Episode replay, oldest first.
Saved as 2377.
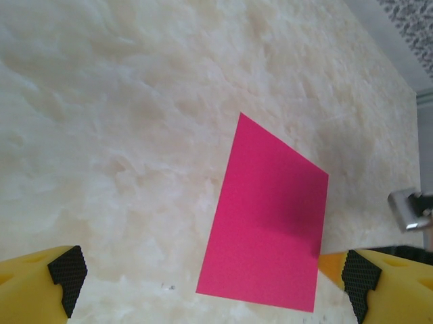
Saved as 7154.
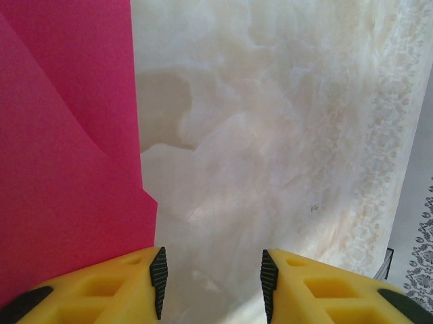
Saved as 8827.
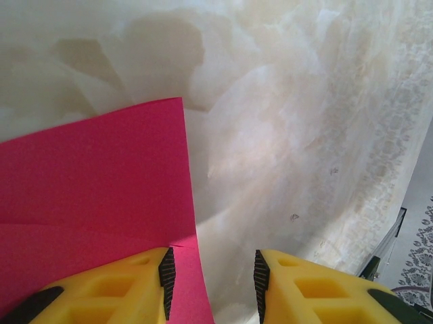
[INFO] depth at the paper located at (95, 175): 6.6 cm
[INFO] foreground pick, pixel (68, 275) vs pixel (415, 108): Pixel (68, 275)
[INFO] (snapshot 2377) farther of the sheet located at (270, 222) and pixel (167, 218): The sheet located at (270, 222)
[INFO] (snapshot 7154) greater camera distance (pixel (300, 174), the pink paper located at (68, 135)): Pixel (300, 174)
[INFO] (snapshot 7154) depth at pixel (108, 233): 7.9 cm
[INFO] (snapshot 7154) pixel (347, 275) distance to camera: 7.0 cm
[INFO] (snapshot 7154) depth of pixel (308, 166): 17.8 cm
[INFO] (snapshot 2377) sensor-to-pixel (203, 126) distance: 26.4 cm
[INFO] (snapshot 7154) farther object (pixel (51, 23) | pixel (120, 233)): Pixel (120, 233)
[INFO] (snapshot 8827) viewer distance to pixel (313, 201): 18.0 cm
